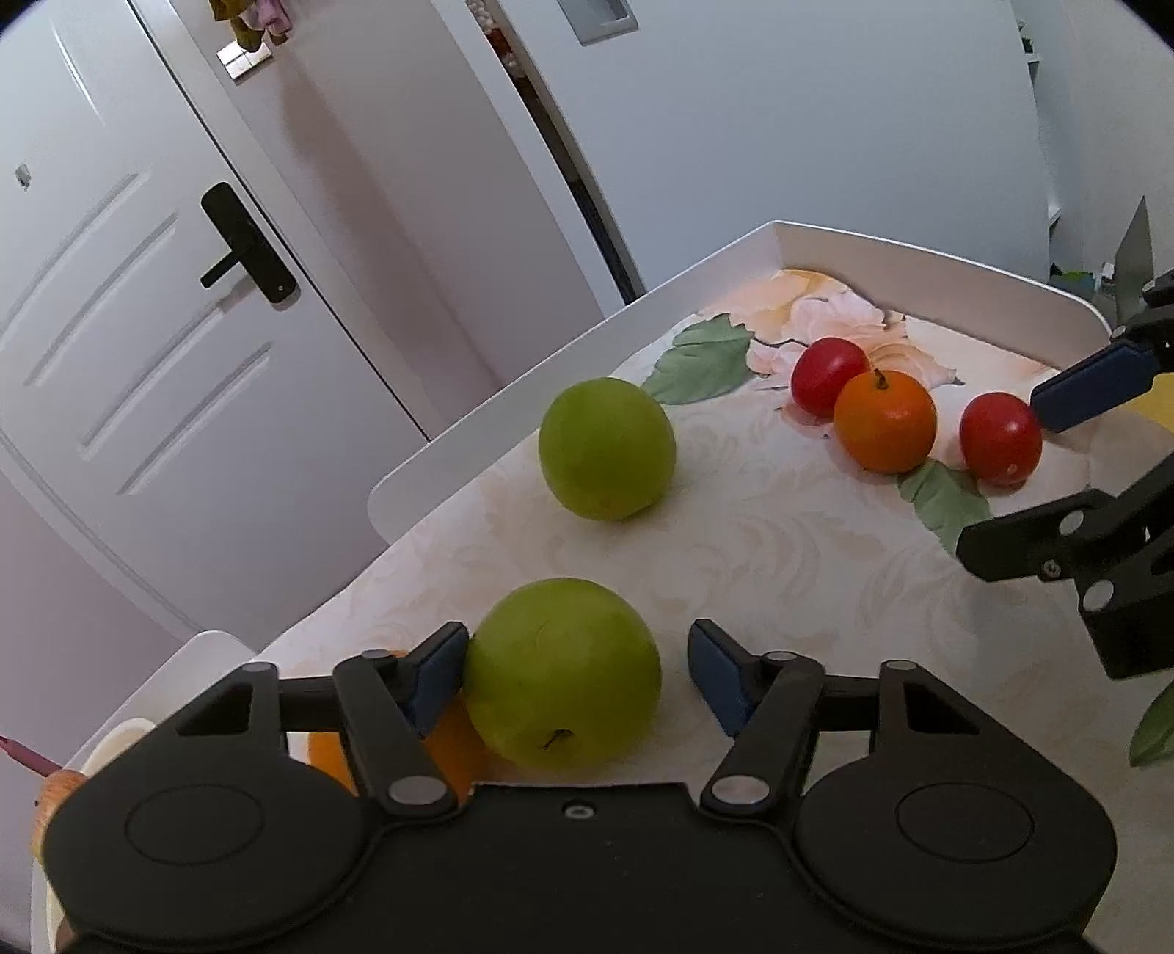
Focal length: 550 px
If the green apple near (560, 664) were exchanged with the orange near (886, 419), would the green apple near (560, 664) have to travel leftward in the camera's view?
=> No.
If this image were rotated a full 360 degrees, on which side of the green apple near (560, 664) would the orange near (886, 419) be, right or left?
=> Right.
